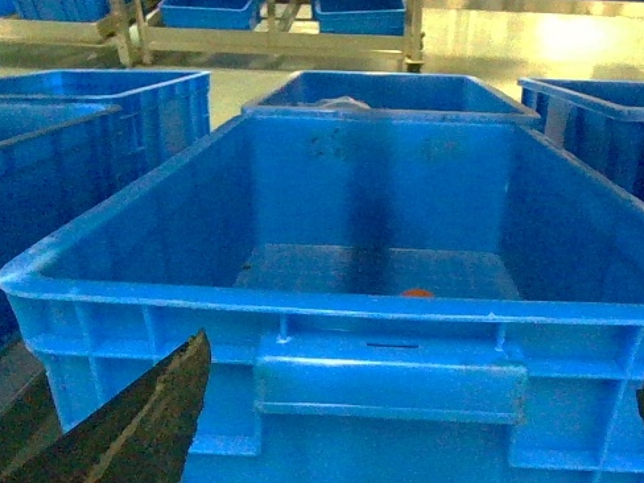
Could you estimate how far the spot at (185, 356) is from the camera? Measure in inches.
3.7 inches

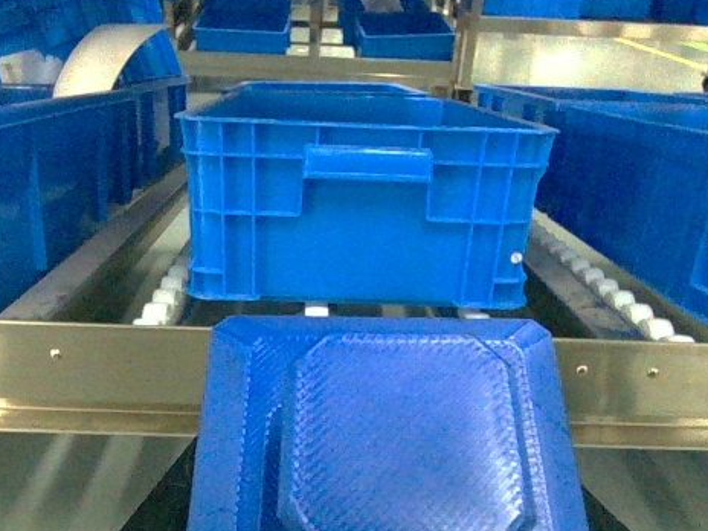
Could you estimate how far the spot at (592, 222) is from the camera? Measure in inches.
31.7 inches

